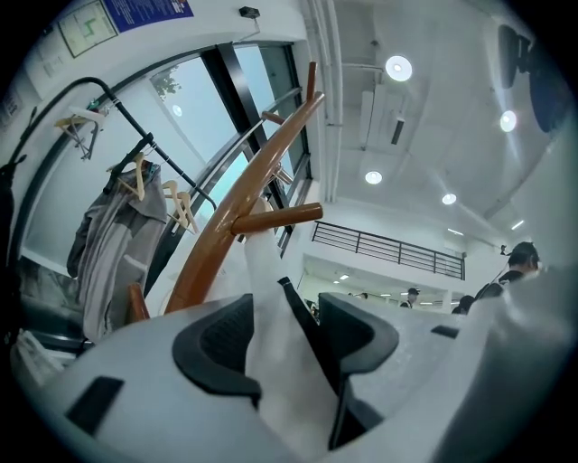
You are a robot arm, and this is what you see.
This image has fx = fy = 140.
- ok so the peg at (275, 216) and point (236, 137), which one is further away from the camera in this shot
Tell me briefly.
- I think point (236, 137).
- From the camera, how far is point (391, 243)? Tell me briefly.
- It's 4011 millimeters away.
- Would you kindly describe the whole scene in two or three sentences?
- A brown wooden post with projecting pegs rises in front of a gripper with black fingers. On the left, grey clothing and wooden hangers hang from a dark rail near large windows. The white ceiling has several round lights, and there is a dark railing on an upper level, with a few people partly visible at the lower right.
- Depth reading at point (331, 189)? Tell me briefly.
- 4666 millimeters.
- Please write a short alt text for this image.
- A gripper's view of a wooden peg stand beside a clothes rack in a bright indoor space.
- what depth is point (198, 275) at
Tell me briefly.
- Somewhere near 108 millimeters.
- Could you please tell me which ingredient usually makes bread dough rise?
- Yeast.
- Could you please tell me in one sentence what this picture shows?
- A fisheye view past a gripper's black fingers shows a brown wooden stand with pegs, with clothing on a rack to the left and a bright, high-ceilinged room behind.
